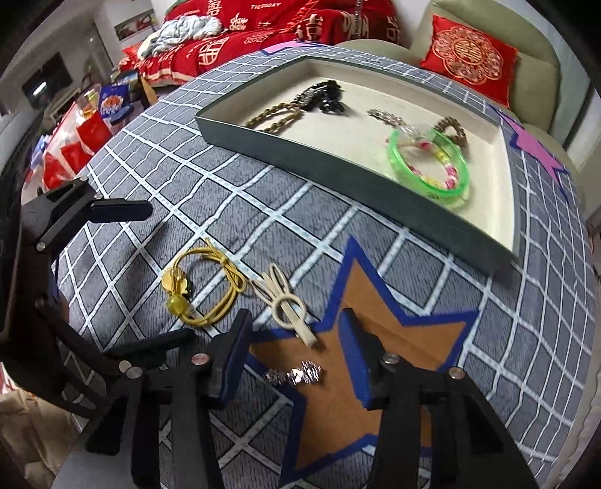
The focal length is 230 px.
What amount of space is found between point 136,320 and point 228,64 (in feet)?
1.595

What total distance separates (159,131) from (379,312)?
12.76 inches

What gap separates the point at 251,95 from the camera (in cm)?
21.5

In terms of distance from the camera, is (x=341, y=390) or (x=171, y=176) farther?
(x=171, y=176)

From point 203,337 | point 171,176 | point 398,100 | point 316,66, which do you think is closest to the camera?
point 203,337

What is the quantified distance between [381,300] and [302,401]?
73 mm

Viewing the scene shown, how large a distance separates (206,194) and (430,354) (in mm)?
197

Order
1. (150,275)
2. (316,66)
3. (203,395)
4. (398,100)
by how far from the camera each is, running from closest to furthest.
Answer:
(203,395), (150,275), (398,100), (316,66)

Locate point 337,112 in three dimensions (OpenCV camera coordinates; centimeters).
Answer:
(4.6, -15.3, 20.8)

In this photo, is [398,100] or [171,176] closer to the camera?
[171,176]

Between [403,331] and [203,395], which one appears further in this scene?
[403,331]

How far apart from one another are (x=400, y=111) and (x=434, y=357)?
0.827 feet

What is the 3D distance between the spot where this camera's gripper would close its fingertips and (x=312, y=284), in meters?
0.023

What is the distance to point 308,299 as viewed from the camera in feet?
0.432

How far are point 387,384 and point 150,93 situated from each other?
975 millimetres

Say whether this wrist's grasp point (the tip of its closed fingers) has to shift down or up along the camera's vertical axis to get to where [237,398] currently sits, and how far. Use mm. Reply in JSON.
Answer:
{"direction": "down", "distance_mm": 43}

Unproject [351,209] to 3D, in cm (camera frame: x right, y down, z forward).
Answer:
(4.0, -3.3, 15.7)

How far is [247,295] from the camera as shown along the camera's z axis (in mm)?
136

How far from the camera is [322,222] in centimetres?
15.4

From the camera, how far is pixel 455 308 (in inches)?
4.73

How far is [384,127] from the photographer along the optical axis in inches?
7.61

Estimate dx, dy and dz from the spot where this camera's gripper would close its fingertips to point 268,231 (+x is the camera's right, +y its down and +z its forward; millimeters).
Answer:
(-18, -53, 22)

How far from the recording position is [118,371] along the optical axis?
7.7 cm

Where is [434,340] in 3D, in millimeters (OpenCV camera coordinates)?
(84, 50, 114)

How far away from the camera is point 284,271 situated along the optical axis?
14.0cm

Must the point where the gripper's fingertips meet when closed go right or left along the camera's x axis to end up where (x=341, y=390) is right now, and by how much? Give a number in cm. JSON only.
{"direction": "right", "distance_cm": 2.4}

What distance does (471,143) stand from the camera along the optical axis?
185mm
